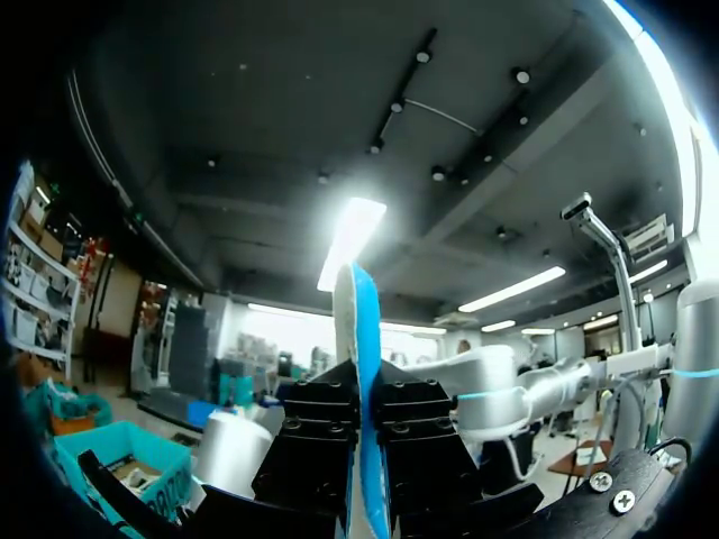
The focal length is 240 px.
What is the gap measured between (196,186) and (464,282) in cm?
432.1

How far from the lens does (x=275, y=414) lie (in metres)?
1.729

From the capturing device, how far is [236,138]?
1.774 metres

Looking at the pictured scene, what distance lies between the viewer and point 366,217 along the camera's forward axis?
82.28 inches

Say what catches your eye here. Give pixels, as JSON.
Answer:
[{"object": "insole", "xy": [362, 338]}]

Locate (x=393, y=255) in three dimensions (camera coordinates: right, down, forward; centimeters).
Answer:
(37.2, -28.5, 325.0)

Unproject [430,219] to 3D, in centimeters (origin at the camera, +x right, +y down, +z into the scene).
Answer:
(69.9, -61.8, 248.0)

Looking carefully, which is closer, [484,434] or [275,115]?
[484,434]

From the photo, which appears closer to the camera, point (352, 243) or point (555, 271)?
point (352, 243)

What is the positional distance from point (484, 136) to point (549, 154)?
68.3 cm

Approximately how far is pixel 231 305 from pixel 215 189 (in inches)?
127.25

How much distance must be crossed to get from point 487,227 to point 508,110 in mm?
1581

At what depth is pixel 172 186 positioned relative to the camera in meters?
2.184

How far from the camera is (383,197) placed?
244.7 cm

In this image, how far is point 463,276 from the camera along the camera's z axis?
3701 mm

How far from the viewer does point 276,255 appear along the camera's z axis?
147.18 inches

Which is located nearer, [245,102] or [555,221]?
[245,102]

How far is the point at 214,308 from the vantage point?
14.471 feet
